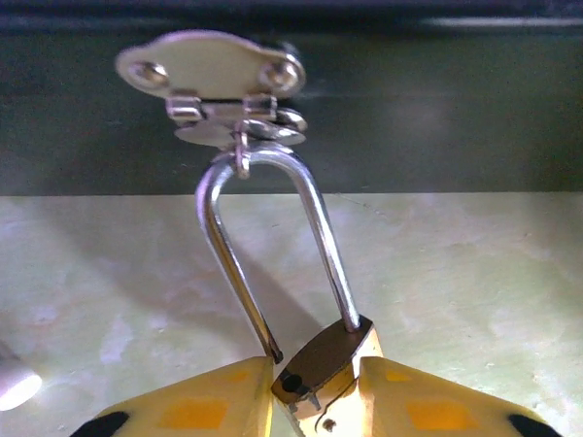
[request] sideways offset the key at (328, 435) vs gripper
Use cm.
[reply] 0.4 to the right
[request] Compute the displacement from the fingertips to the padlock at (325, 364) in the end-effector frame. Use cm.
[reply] 0.3 to the right, 0.4 down, 0.0 forward
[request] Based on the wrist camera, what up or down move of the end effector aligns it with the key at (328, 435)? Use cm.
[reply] 1.9 down
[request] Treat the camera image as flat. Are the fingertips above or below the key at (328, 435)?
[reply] above
